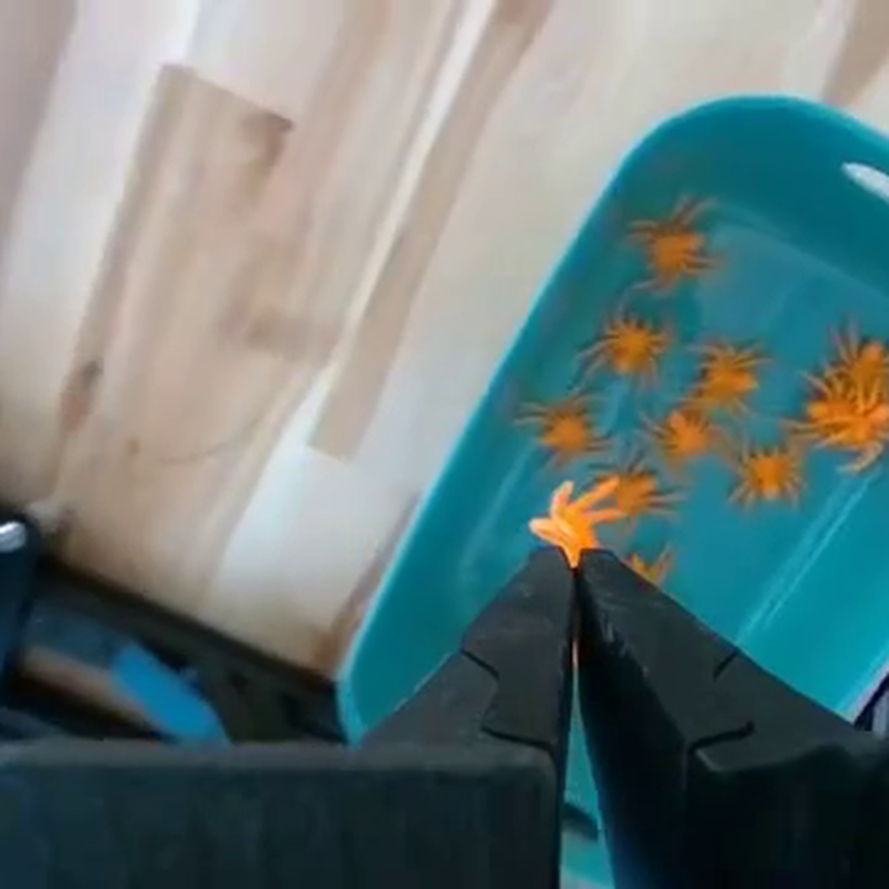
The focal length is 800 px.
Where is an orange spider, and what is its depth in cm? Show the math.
Pixel: (561, 418)
Opposite edges: (552, 402), (574, 457)
Size in pixels = sqrt((574 - 552)**2 + (457 - 402)**2) = 59 px
Physical size ~ 2.0 cm
Depth = focal length * physical size / size in pixels = 800 * 2.0 / 59 = 27.1 cm
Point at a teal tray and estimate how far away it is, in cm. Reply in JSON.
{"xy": [853, 238], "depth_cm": 23.4}
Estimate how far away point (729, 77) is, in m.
0.245
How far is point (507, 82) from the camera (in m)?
0.248
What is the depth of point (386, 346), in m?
0.272
